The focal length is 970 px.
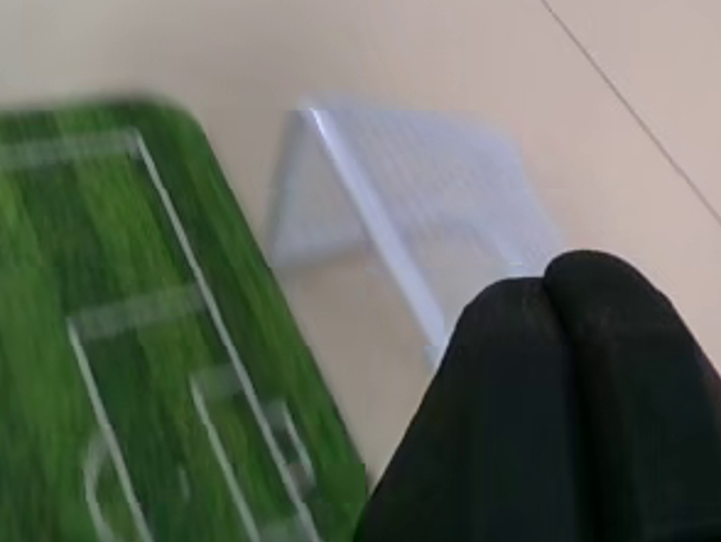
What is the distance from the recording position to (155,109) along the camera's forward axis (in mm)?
233

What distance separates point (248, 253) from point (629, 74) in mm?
179

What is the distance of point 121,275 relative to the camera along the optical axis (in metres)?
0.207

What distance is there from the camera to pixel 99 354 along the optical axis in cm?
19.6

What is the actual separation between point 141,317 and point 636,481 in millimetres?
155

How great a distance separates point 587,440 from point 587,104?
0.265 metres

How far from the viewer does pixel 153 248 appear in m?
0.212

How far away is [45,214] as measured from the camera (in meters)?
0.211

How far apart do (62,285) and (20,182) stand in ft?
0.089

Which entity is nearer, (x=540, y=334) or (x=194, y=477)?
(x=540, y=334)

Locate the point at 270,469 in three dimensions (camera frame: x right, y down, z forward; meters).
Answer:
(-0.016, 0.038, 0.191)

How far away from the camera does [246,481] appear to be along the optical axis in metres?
0.188

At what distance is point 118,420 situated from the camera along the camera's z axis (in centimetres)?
19.0

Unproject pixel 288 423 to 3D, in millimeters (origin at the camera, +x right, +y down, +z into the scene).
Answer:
(-14, 30, 197)

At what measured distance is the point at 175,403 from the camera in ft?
0.636

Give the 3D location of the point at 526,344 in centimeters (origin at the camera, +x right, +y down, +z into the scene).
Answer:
(1.3, 0.6, 7.4)

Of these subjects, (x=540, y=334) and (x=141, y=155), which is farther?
(x=141, y=155)

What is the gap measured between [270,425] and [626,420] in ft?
0.452

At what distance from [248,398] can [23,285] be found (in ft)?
0.161

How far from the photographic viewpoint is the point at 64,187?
216 millimetres
